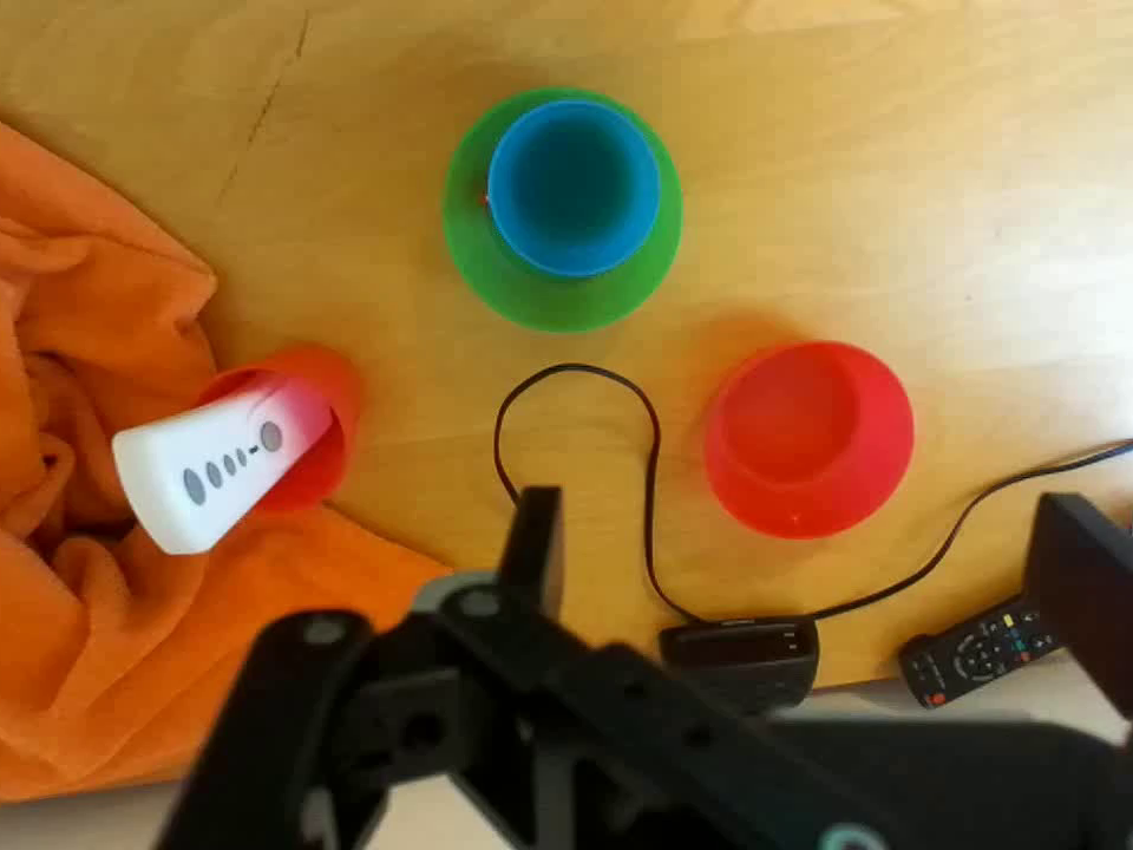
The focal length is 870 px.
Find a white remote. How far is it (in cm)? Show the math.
Pixel: (202, 458)
Edge pixels: (209, 404), (250, 508)
Size in pixels = √((250 − 209)² + (508 − 404)²) = 112 px
Real size ≈ 5.1 cm
Depth = focal length × real size ÷ size in pixels = 870 × 5.1 ÷ 112 = 39.6 cm
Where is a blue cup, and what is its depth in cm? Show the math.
Pixel: (574, 175)
Edge pixels: (574, 100), (574, 278)
Size in pixels = 278 − 100 = 178 px
Real size ≈ 7.6 cm
Depth = focal length × real size ÷ size in pixels = 870 × 7.6 ÷ 178 = 37.1 cm
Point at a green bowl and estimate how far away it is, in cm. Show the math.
Pixel: (563, 305)
Edge pixels: (443, 210), (681, 210)
Size in pixels = 681 − 443 = 238 px
Real size ≈ 12.2 cm
Depth = focal length × real size ÷ size in pixels = 870 × 12.2 ÷ 238 = 44.6 cm
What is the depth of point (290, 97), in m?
0.44
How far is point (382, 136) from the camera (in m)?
0.45
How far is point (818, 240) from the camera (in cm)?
49.0
